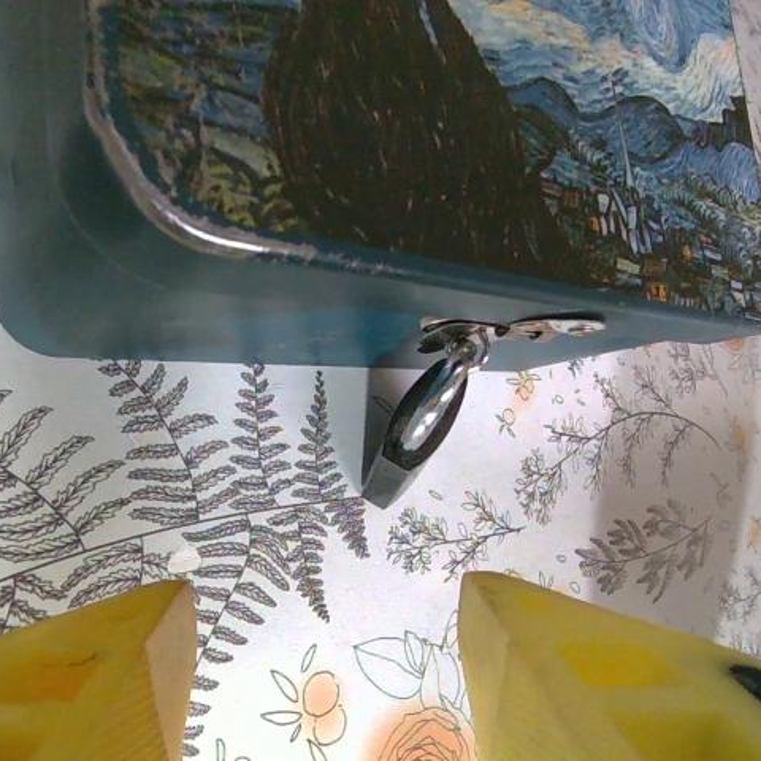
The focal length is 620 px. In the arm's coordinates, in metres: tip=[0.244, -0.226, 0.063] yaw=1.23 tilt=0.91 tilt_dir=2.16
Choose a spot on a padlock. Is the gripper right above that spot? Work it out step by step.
Padlock: at (413, 436)
Where the gripper would land: (189, 585)
Gap right in the image ≈ 0.034 m
Gap up in the image ≈ 0.031 m
Image right, in the arm's axes = (cos(yaw), sin(yaw)) = (cos(1.23), sin(1.23)) = (0.334, 0.942)
Image up, in the arm's axes = (-sin(yaw), cos(yaw)) = (-0.942, 0.334)
Move = gap right * image right + gap up * image up = 0.034 * (0.334, 0.942) + 0.031 * (-0.942, 0.334) = (-0.018, 0.042) m
Goal = tip + move = (0.244, -0.226) + (-0.018, 0.042) = (0.226, -0.184) m
Length of the move = sqrt((-0.018)^2 + 0.042^2) = 0.046 m
Lined up (within 0.02 m)? 0.046 >= 0.02, so no
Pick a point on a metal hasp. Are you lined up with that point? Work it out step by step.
Metal hasp: at (512, 330)
Where the gripper would land: (189, 585)
Gap right in the image ≈ 0.034 m
Gap up in the image ≈ 0.047 m
Image right, in the arm's axes = (cos(yaw), sin(yaw)) = (cos(1.23), sin(1.23)) = (0.334, 0.942)
Image up, in the arm's axes = (-sin(yaw), cos(yaw)) = (-0.942, 0.334)
Move = gap right * image right + gap up * image up = 0.034 * (0.334, 0.942) + 0.047 * (-0.942, 0.334) = (-0.033, 0.048) m
Goal = tip + move = (0.244, -0.226) + (-0.033, 0.048) = (0.211, -0.178) m
Length of the move = sqrt((-0.033)^2 + 0.048^2) = 0.058 m
Lined up (within 0.02 m)? 0.058 >= 0.02, so no
